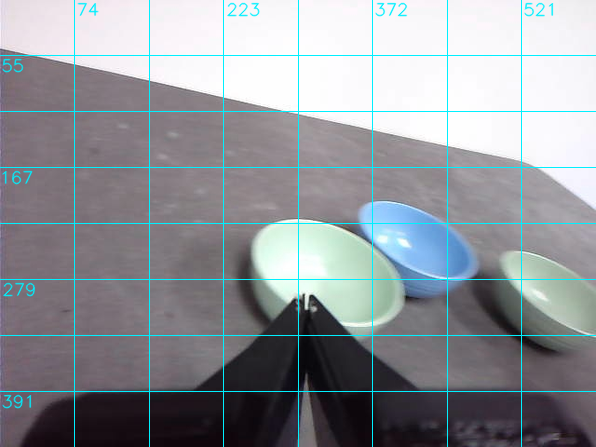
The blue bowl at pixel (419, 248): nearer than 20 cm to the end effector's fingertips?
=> nope
